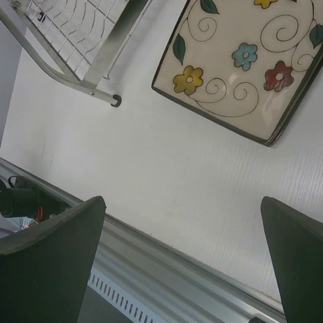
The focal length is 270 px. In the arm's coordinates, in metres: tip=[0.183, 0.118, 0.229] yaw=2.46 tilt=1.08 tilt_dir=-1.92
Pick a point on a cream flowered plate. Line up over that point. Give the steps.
Cream flowered plate: at (252, 62)
Going straight down, the gripper lands at: (274, 200)
Offset right in the picture: about -0.017 m
Offset up in the picture: about 0.174 m
Picture right, in the arm's axes = (cos(yaw), sin(yaw)) = (cos(2.46), sin(2.46)) = (-0.777, 0.630)
Picture up, in the arm's axes = (-sin(yaw), cos(yaw)) = (-0.630, -0.777)
Move = offset right * picture right + offset up * picture up = -0.017 * (-0.777, 0.630) + 0.174 * (-0.630, -0.777) = (-0.096, -0.146) m
Target = tip + move = (0.183, 0.118) + (-0.096, -0.146) = (0.087, -0.028) m
Length of the move = sqrt((-0.096)^2 + (-0.146)^2) = 0.175 m
Lined up to begin with (within 0.02 m)? 0.175 >= 0.02, so no
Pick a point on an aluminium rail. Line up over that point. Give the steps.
Aluminium rail: at (168, 272)
Going straight down, the gripper lands at: (274, 200)
Offset right in the picture: about -0.163 m
Offset up in the picture: about -0.108 m
Picture right, in the arm's axes = (cos(yaw), sin(yaw)) = (cos(2.46), sin(2.46)) = (-0.777, 0.630)
Picture up, in the arm's axes = (-sin(yaw), cos(yaw)) = (-0.630, -0.777)
Move = offset right * picture right + offset up * picture up = -0.163 * (-0.777, 0.630) + (-0.108) * (-0.630, -0.777) = (0.195, -0.019) m
Target = tip + move = (0.183, 0.118) + (0.195, -0.019) = (0.378, 0.099) m
Length of the move = sqrt(0.195^2 + (-0.019)^2) = 0.196 m
Lined up to begin with (within 0.02 m)? 0.196 >= 0.02, so no
